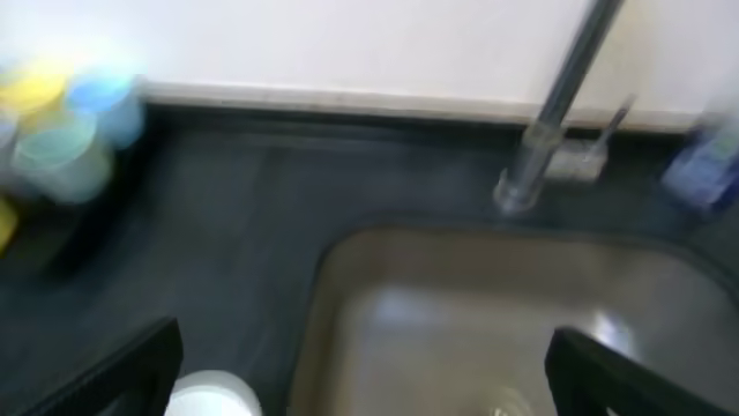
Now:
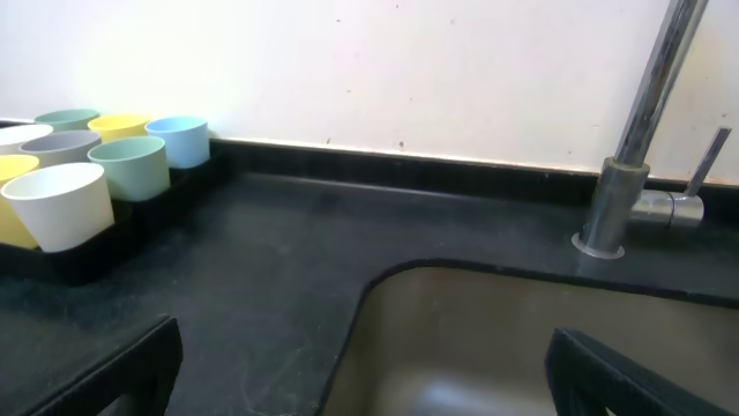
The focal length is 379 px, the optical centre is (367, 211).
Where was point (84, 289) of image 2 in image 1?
[63, 291]
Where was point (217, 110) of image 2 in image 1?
[138, 66]
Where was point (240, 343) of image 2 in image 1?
[219, 329]
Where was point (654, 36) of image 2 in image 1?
out of view
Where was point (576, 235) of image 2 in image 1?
[499, 189]
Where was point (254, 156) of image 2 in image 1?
[191, 113]
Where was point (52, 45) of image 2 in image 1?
out of view
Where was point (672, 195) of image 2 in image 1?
[580, 156]
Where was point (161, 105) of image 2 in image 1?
[69, 61]
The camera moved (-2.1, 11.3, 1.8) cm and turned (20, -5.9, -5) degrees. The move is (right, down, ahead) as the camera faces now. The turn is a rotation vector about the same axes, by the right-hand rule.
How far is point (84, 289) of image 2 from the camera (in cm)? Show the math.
In image 1: (63, 291)
Lens distortion: small
With the camera's turn undone = (63, 291) rotated by (-20, 5.9, 5) degrees = (77, 405)
Parallax in y = 405 - 289 = 116 px
Pixels from centre = 405 - 211 = 194 px
Depth = (focal length · move down - pixels from centre · move ahead) / parallax = (379 · 11.3 - 194 · 1.8) / 116 = (4282.7 - 349.2) / 116 = 3933.5 / 116 = 33.9 cm
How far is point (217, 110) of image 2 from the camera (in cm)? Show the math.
In image 1: (138, 66)
Lens distortion: small
With the camera's turn undone = (138, 66) rotated by (-20, 5.9, 5) degrees = (209, 193)
Parallax in y = 193 - 110 = 83 px
Pixels from centre = 193 - 211 = -18 px
Depth = (focal length · move down - pixels from centre · move ahead) / parallax = (379 · 11.3 - (-18) · 1.8) / 83 = (4282.7 - (-32.4)) / 83 = 4315.1 / 83 = 52.0 cm
